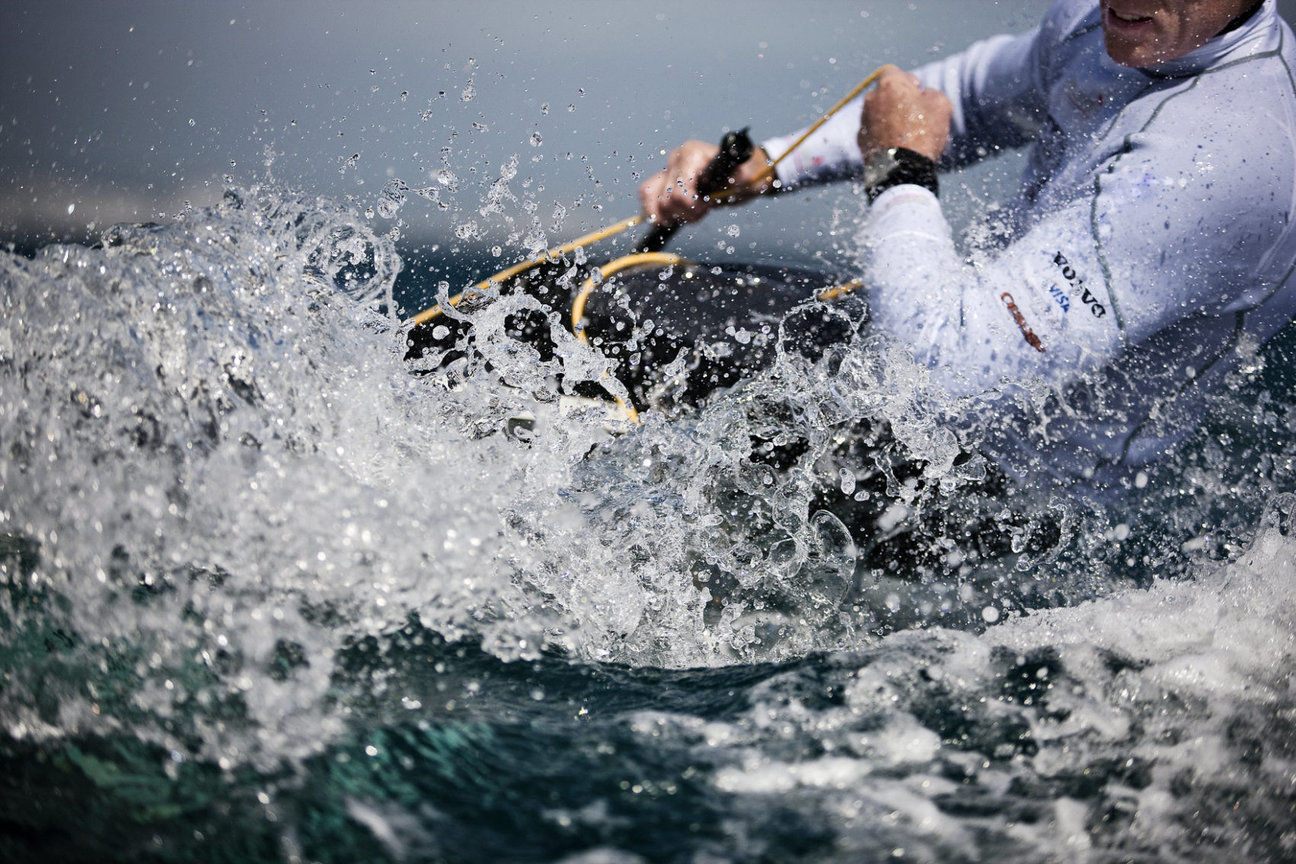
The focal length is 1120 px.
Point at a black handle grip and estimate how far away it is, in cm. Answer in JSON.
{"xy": [708, 182], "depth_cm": 91.4}
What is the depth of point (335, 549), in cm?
60.0
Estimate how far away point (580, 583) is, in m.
0.672
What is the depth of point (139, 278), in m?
0.647
